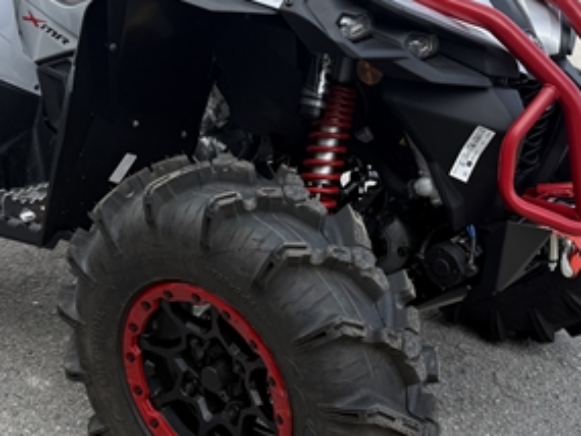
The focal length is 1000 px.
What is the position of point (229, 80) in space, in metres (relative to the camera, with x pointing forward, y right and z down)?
(2.54, -0.16, -0.35)

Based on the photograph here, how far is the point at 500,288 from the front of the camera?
2441 millimetres

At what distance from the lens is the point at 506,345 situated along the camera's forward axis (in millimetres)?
3366

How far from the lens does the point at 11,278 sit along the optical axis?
3.67 m

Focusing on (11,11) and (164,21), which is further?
(11,11)

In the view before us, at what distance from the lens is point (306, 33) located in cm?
203

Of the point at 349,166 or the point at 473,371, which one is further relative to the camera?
the point at 473,371

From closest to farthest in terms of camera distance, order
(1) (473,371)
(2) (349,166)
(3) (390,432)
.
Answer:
(3) (390,432), (2) (349,166), (1) (473,371)

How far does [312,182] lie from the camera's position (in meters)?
2.46

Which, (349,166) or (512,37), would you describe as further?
(349,166)

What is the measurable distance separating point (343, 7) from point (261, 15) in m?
0.17

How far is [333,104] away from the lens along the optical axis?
2.41m

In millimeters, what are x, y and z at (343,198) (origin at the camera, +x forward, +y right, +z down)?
(2631, 139, -52)

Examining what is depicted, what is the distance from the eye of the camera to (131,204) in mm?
2224

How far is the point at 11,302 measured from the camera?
349 cm

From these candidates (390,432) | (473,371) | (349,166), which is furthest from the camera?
(473,371)

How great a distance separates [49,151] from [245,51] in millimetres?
903

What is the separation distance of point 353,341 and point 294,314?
0.13 m

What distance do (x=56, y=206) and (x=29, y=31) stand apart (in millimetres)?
662

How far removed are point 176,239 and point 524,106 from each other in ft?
2.76

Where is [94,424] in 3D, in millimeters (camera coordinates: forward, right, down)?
(2499, -484, 510)

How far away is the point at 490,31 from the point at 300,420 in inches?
35.7

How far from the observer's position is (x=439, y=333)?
342cm
